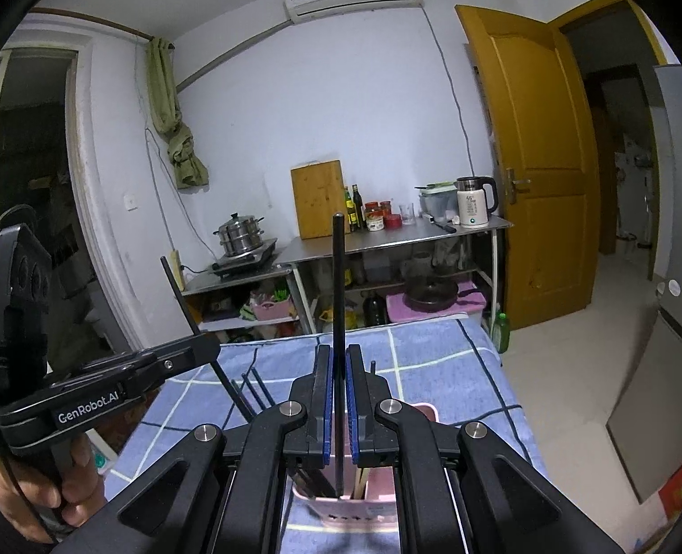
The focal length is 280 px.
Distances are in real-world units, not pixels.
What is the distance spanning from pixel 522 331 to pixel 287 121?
194.5 cm

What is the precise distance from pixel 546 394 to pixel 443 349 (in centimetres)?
98.8

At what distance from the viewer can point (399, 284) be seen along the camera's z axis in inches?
62.30

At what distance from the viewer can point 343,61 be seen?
1.290 metres

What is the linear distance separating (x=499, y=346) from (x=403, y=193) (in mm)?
1055

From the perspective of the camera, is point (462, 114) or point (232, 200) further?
point (232, 200)

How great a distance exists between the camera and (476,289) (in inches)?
54.99

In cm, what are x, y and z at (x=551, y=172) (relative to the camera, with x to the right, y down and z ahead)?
(116.3, -58.4, 110.0)

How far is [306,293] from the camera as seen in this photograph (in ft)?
4.615

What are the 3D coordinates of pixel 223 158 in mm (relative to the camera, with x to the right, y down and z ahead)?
(-760, -783, 1561)

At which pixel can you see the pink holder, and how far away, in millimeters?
(364, 498), 201 millimeters

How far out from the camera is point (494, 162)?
1.447 m

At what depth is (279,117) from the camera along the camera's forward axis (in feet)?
4.781

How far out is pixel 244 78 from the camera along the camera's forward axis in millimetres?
1351

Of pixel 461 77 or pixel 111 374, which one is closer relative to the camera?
pixel 111 374

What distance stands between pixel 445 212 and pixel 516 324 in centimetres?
83.4

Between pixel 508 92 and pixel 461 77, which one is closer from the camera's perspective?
pixel 508 92

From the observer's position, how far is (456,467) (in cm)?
5.9
